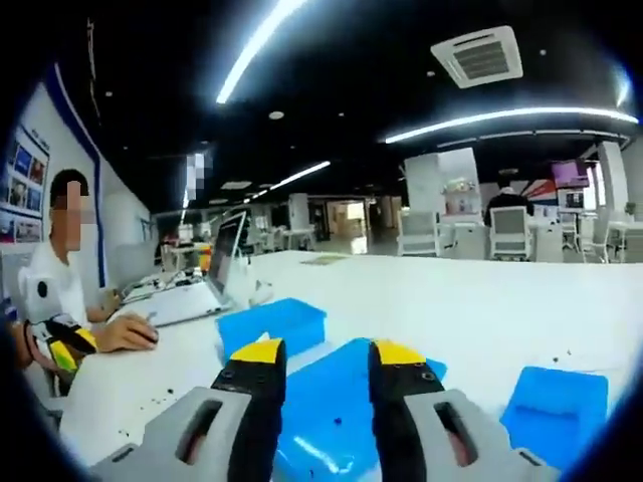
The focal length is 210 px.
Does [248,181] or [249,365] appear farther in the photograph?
[248,181]

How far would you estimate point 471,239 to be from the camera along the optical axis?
232.5 centimetres

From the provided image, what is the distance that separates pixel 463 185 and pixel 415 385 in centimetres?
389.5

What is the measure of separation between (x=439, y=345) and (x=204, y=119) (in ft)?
11.520

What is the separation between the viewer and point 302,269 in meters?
0.929

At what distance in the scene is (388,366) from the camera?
76 mm

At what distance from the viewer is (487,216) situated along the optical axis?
1.848 metres

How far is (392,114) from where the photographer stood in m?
2.767

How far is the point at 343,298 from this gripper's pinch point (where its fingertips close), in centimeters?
41.8

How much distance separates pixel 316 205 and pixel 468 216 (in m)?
3.126

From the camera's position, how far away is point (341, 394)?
0.194 meters

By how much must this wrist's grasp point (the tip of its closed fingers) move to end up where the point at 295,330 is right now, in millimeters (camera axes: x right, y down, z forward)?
(-56, 76, 166)

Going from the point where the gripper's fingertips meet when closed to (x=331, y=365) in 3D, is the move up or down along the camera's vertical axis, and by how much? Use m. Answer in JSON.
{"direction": "down", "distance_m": 0.080}

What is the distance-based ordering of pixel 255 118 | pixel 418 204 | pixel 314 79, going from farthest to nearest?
1. pixel 418 204
2. pixel 255 118
3. pixel 314 79

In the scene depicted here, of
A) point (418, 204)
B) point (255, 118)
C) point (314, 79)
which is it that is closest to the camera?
point (314, 79)

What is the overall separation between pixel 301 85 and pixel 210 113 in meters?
1.369

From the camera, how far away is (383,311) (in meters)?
0.425

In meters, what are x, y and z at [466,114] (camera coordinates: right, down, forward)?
(2.238, -2.037, 2.374)

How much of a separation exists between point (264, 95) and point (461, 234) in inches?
124.39

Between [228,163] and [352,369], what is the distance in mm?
4811

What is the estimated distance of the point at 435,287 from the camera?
0.506 meters

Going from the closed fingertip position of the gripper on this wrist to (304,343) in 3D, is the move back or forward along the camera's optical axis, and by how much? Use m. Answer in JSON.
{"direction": "forward", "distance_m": 0.177}

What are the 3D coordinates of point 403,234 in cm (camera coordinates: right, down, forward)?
(90.9, -9.5, 239.3)

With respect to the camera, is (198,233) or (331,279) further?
(198,233)

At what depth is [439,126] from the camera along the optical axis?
2.802m

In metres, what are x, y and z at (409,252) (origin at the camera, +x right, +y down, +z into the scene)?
(0.959, 0.116, 2.321)
